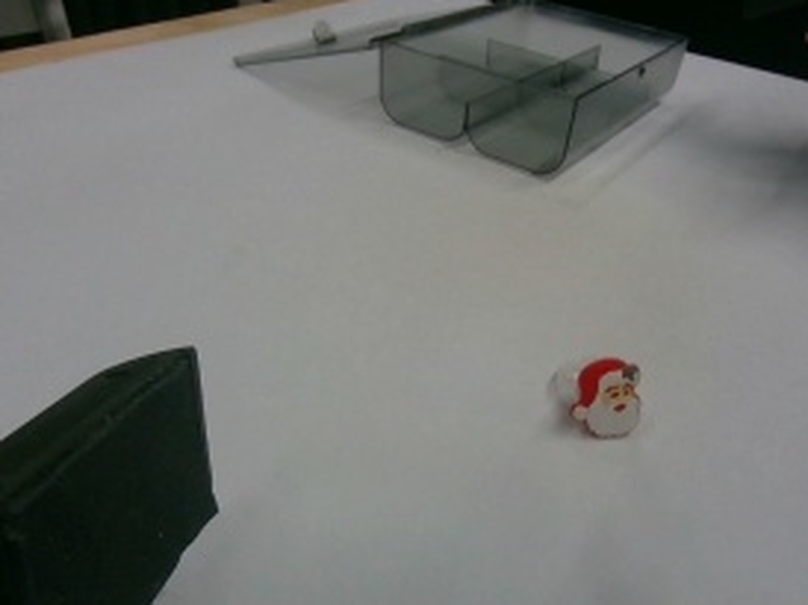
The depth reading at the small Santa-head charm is 19 cm.
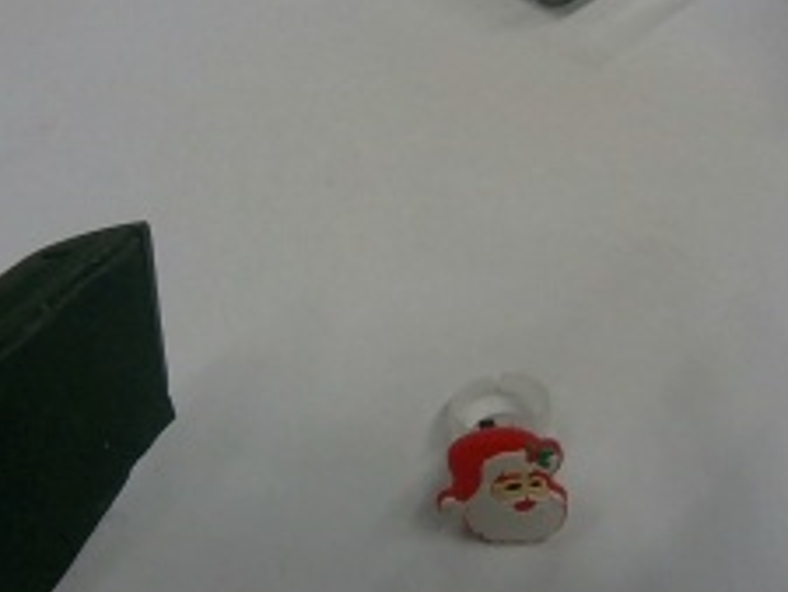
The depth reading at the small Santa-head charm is 13 cm.
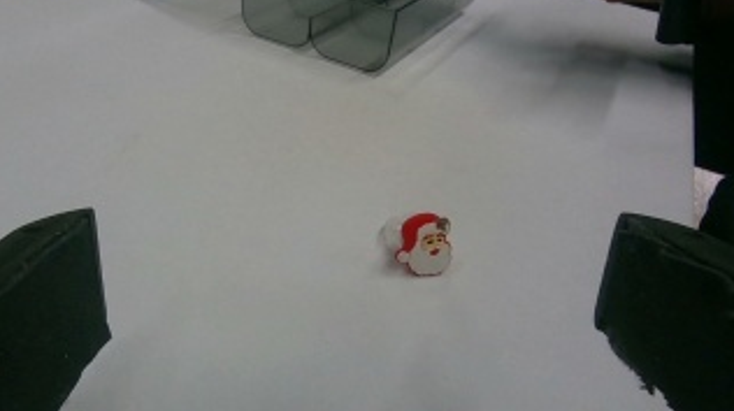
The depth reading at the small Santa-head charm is 19 cm.
